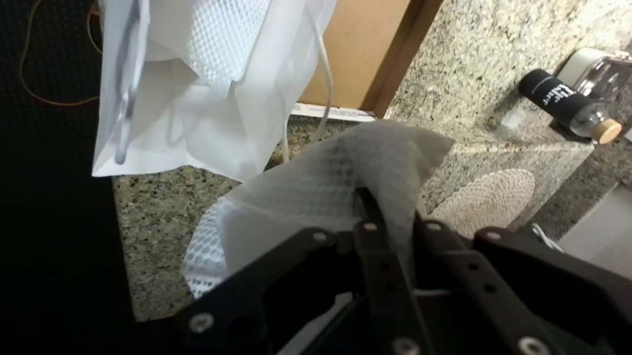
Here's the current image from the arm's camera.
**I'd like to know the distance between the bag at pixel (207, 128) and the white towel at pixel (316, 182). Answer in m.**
0.233 m

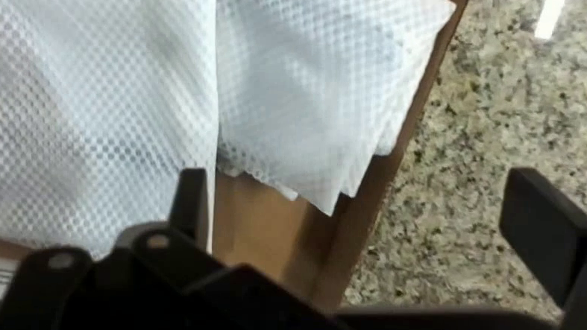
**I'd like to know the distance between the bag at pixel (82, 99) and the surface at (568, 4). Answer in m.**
0.336 m

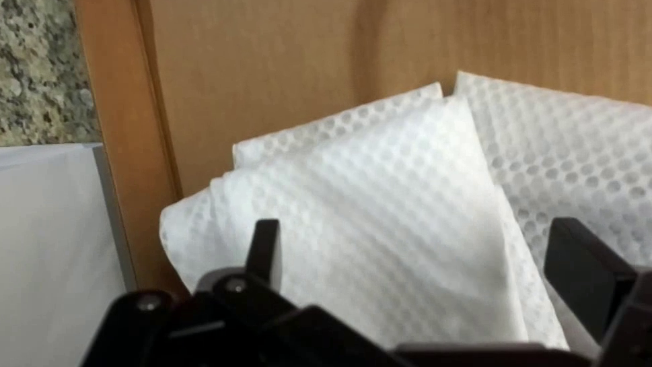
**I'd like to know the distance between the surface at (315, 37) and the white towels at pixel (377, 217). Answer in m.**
0.102 m

